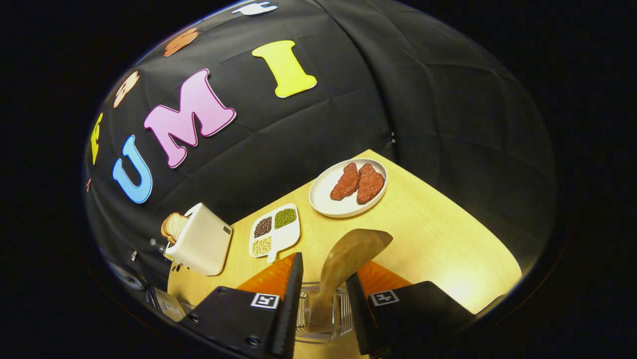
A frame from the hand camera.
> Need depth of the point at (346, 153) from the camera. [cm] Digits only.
69.4
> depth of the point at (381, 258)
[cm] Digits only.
22.3
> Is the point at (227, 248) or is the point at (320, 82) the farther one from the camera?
point at (320, 82)
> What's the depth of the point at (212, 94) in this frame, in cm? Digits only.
38.3
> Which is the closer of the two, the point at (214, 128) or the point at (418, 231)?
point at (418, 231)
